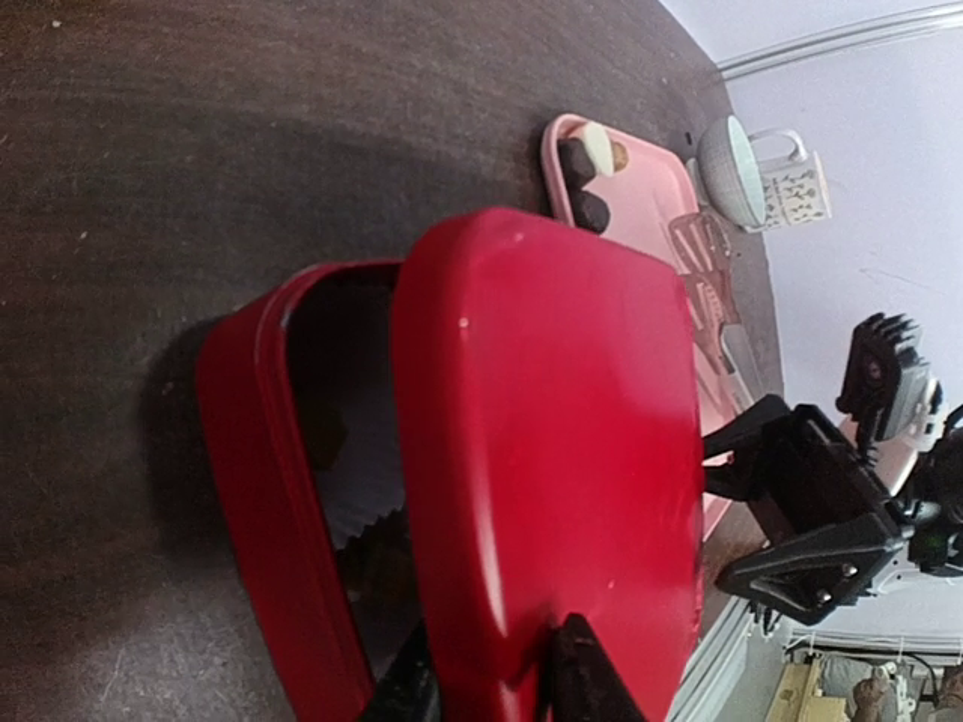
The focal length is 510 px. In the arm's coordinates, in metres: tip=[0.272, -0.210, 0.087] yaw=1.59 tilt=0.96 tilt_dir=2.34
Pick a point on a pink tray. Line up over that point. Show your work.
Pink tray: pixel (650, 194)
Where the gripper would land: (341, 581)
Gap right in the picture ≈ 0.246 m
Gap up in the picture ≈ 0.235 m
Picture right, in the arm's axes = (cos(yaw), sin(yaw)) = (cos(1.59), sin(1.59)) = (-0.019, 1.000)
Picture up, in the arm's axes = (-sin(yaw), cos(yaw)) = (-1.000, -0.019)
Move = gap right × picture right + gap up × picture up = 0.246 × (-0.019, 1.000) + 0.235 × (-1.000, -0.019) = (-0.240, 0.242) m
New position = tip + move = (0.272, -0.210) + (-0.240, 0.242) = (0.032, 0.032) m
Distance to move = √((-0.240)² + 0.242²) = 0.341 m
Lined up to begin with (within 0.02 m)? 0.341 ≥ 0.02, so no
